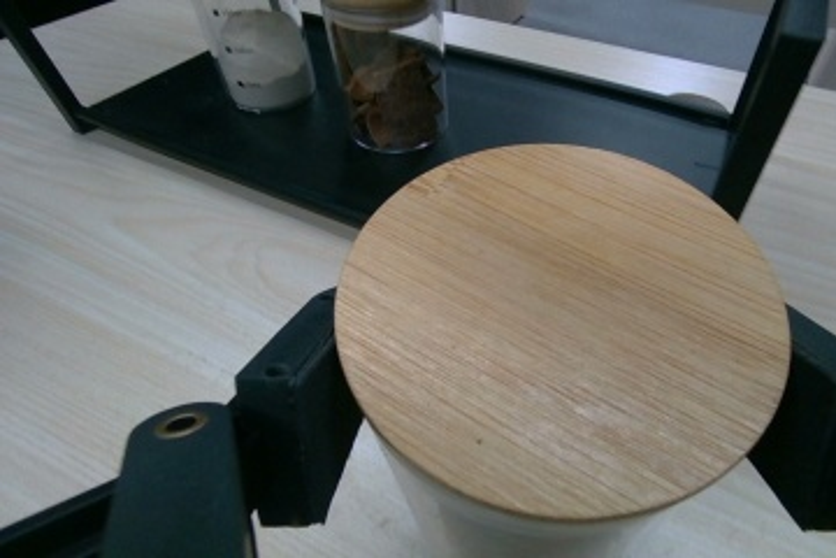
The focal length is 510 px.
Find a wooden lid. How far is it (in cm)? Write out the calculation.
Position in the image: (563, 331)
Endpoints: (337, 332), (788, 332)
Apparent span = 788 - 337 = 451 px
Physical span: about 5.7 cm
Depth = focal length * physical span / apparent span = 510 * 5.7 / 451 = 6.4 cm
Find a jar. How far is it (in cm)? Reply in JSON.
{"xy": [384, 31], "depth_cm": 25.5}
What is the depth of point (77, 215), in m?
0.276
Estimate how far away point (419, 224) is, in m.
0.073
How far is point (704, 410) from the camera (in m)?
0.057
